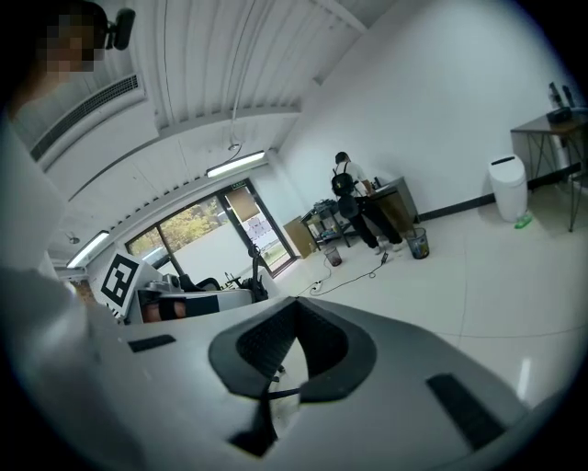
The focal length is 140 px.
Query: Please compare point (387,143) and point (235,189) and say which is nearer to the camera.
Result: Point (387,143)
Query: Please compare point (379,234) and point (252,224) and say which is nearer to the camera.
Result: Point (379,234)
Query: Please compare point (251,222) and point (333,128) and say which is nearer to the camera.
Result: Point (333,128)
